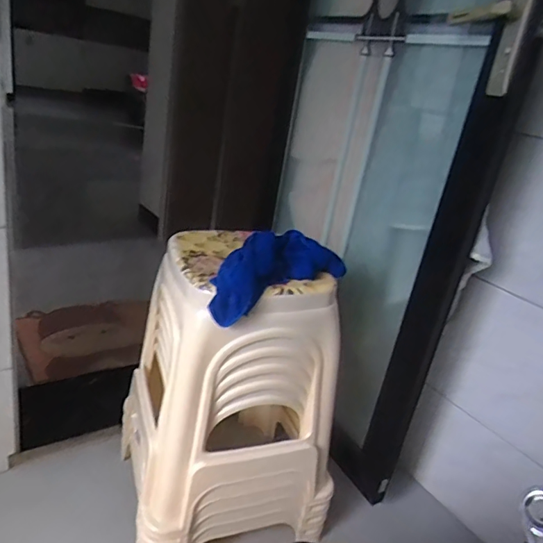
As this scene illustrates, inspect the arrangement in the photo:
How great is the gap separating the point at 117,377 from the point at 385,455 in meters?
0.709

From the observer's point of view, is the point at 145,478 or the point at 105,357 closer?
the point at 145,478

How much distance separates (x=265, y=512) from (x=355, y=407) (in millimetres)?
315

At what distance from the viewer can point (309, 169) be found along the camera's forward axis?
4.223 feet

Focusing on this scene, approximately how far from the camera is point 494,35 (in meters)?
0.787

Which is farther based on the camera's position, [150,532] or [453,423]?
[453,423]

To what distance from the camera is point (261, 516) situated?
91.4 cm

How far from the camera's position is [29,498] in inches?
38.83

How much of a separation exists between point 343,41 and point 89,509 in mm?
1190

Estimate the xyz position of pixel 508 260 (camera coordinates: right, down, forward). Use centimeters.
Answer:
(51.2, -2.5, 101.9)

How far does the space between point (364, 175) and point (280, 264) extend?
0.392m

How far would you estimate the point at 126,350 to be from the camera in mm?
1431

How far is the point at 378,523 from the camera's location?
118.3 cm

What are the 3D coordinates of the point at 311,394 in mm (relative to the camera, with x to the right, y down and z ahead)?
(73, 227, 869)

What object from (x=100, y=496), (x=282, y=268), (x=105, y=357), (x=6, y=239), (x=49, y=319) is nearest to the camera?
(x=282, y=268)

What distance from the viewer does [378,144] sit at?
1021 mm

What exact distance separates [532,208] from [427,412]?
0.533 m

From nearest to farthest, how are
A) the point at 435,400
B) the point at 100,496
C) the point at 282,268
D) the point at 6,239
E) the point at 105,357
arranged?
the point at 282,268 → the point at 6,239 → the point at 100,496 → the point at 435,400 → the point at 105,357

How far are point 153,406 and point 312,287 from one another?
0.375 meters

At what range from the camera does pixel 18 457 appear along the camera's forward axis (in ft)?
3.500

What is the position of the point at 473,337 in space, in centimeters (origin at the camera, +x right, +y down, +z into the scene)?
(45.9, 15.0, 107.0)

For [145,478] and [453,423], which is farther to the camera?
[453,423]

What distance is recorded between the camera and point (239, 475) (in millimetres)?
833
